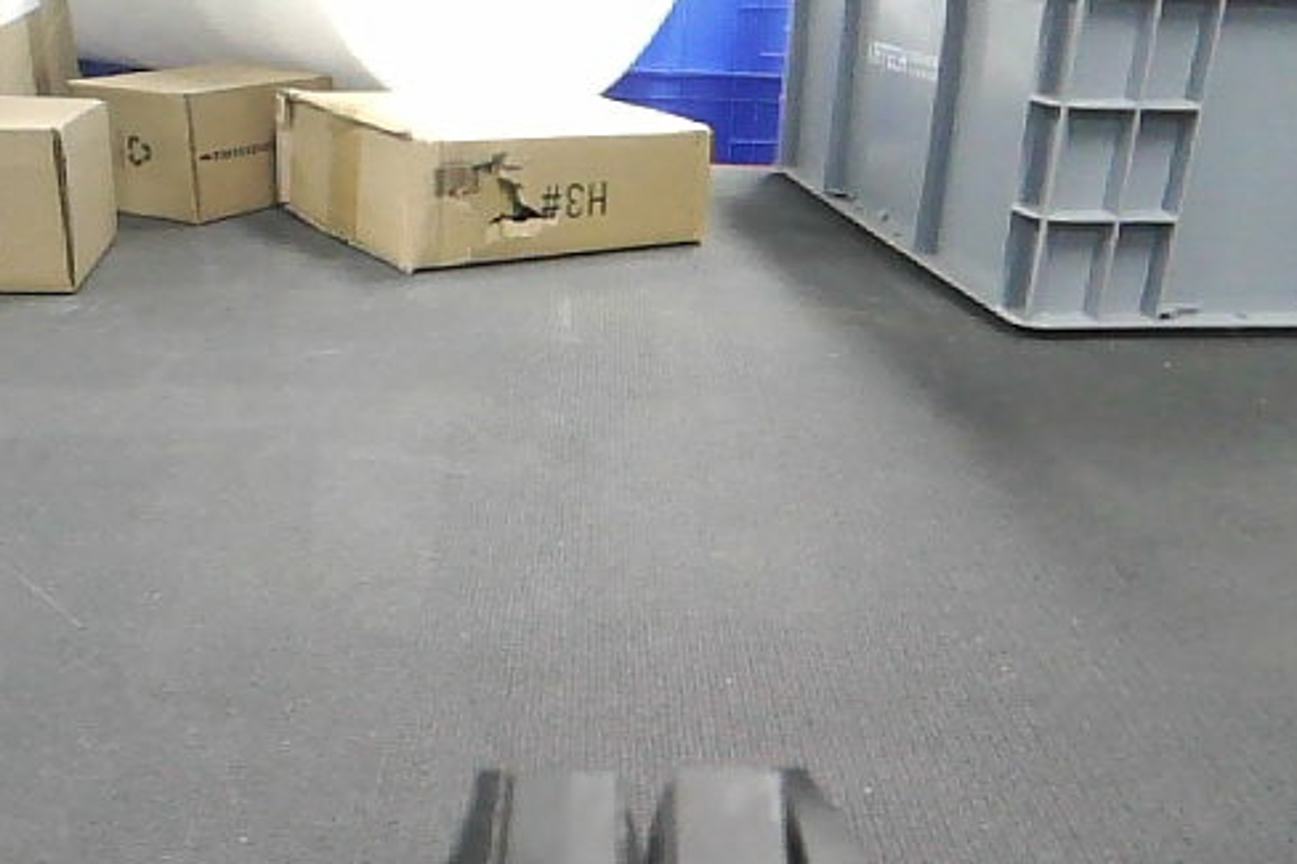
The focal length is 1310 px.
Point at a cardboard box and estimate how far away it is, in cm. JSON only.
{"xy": [426, 184], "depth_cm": 84.7}
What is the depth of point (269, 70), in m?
1.058
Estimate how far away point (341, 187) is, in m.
0.924
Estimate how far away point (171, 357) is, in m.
0.687
